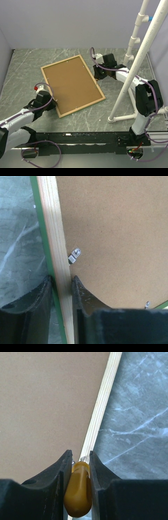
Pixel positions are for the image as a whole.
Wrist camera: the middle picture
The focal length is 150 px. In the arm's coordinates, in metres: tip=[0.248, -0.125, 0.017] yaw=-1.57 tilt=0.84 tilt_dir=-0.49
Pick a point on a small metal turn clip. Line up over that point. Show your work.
Small metal turn clip: at (73, 255)
Spot straight below the gripper: (62, 278)
Error right in the picture ≈ 0.011 m
Error up in the picture ≈ 0.021 m
Picture right, in the arm's axes = (cos(yaw), sin(yaw)) = (cos(-1.57), sin(-1.57)) = (0.001, -1.000)
Picture up, in the arm's axes = (-sin(yaw), cos(yaw)) = (1.000, 0.001)
Move = error right × picture right + error up × picture up = 0.011 × (0.001, -1.000) + 0.021 × (1.000, 0.001) = (0.021, -0.011) m
New position = tip + move = (0.248, -0.125) + (0.021, -0.011) = (0.269, -0.136) m
Distance to move = √(0.021² + (-0.011)²) = 0.024 m
Already lined up (within 0.02 m)? 0.024 ≥ 0.02, so no
